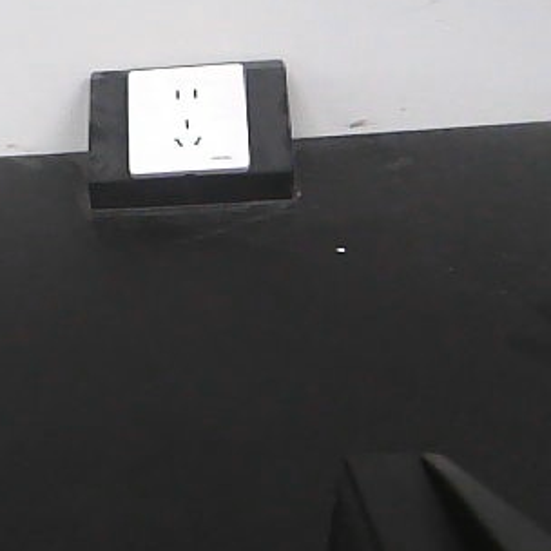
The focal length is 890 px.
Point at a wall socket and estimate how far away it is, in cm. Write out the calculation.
Pixel: (187, 111)
Edge pixels: (130, 123), (248, 117)
Apparent span = sqrt((248 - 130)^2 + (123 - 117)^2) = 118 px
Real span: about 8.6 cm
Distance = focal length * real span / apparent span = 890 * 8.6 / 118 = 64.9 cm
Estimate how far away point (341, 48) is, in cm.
67.2
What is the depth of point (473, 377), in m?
0.490
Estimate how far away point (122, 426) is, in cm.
48.7
